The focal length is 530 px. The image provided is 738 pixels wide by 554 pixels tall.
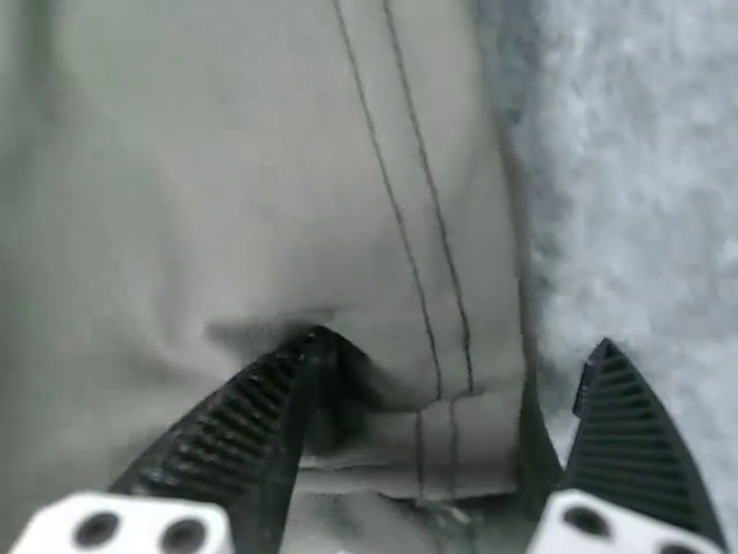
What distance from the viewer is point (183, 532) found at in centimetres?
7.3

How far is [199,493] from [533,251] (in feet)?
0.252

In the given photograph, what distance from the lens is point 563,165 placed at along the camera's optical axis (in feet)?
0.344

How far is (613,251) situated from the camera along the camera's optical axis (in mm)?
110

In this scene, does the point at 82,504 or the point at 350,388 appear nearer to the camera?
the point at 82,504

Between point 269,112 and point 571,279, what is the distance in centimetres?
7.3

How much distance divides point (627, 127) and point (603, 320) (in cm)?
4.1

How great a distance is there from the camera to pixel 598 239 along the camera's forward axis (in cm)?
10.9

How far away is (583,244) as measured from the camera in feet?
0.361

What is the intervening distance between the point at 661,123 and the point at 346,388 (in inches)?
3.38

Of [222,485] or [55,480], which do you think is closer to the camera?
[222,485]

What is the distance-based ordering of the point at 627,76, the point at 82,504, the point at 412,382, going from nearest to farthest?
the point at 82,504 → the point at 627,76 → the point at 412,382

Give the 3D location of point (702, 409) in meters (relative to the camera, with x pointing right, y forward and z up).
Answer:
(0.075, 0.121, -0.030)

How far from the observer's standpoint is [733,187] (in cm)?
10.2

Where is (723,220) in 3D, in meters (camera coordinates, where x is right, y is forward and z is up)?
(0.069, 0.105, 0.011)

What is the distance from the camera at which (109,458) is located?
139 millimetres

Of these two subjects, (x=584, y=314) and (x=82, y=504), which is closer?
(x=82, y=504)

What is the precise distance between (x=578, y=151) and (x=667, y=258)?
0.096 ft

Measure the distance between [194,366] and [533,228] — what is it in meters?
0.086

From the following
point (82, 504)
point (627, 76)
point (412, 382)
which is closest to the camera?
point (82, 504)

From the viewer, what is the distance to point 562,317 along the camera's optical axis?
116 millimetres

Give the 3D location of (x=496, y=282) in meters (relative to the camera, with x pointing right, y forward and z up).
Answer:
(0.027, 0.112, -0.001)

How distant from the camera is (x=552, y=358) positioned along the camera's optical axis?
11.9cm
